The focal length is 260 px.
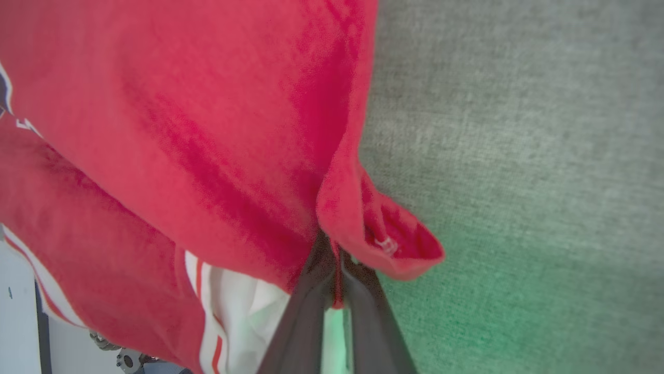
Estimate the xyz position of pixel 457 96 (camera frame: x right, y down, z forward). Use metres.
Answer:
(0.035, -0.024, 0.071)

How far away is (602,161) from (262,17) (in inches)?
4.05

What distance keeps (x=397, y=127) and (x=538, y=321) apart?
2.91 inches

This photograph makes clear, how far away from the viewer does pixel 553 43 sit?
2.48 inches

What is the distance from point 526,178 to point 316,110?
63 mm

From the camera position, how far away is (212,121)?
0.088 meters

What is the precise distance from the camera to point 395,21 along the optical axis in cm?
7.3

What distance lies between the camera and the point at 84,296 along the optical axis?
114 millimetres

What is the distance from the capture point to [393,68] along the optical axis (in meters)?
0.075

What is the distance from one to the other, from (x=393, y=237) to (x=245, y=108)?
6.3 centimetres

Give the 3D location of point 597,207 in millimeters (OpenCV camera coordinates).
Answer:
(72, 6, 66)

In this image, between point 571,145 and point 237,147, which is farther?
point 237,147

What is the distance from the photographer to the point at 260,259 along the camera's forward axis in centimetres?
8.8

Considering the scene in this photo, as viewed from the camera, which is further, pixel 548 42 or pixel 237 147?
pixel 237 147

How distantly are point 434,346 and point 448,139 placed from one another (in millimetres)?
71

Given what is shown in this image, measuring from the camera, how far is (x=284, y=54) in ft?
0.252

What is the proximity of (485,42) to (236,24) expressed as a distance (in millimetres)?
72

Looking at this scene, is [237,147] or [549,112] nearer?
[549,112]

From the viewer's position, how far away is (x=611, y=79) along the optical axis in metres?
0.061

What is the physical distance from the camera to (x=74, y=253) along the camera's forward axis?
0.374 ft

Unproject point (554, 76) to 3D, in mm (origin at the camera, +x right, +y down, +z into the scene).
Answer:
(58, -28, 64)
